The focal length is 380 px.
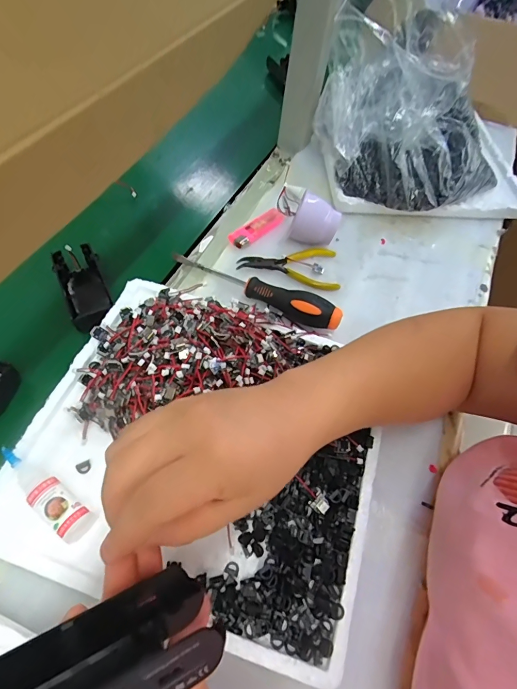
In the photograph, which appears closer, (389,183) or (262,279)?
(262,279)

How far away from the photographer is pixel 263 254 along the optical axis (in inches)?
17.36

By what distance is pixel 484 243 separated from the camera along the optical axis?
0.501m

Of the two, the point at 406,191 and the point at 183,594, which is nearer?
the point at 183,594

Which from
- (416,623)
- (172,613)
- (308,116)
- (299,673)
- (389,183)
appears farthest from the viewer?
(308,116)

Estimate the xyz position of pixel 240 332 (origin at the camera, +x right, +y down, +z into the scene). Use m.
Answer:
(-0.016, -0.010, 0.330)

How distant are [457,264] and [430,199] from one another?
89mm

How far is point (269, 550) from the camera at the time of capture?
27.5 centimetres

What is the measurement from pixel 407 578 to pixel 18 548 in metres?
0.285

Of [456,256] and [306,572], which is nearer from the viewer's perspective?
[306,572]

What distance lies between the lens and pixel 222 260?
0.438m

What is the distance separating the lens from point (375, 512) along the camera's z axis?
314mm

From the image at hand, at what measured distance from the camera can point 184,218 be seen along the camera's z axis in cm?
124.4

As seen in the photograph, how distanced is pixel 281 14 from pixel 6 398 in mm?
919

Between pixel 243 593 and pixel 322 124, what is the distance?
1.741 feet

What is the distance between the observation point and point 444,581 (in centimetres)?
21.6

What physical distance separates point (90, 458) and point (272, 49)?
3.253 ft

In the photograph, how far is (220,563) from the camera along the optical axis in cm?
26.9

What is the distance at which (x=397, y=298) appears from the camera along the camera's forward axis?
433 mm

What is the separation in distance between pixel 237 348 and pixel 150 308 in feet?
0.317

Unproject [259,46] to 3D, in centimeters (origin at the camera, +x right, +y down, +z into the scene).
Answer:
(0.2, -65.5, 82.4)

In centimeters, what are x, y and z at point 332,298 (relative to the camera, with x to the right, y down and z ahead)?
(8.3, -5.2, 42.4)

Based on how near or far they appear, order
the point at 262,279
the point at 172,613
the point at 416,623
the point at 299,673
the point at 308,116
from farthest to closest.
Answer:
the point at 308,116 > the point at 262,279 > the point at 416,623 > the point at 299,673 > the point at 172,613
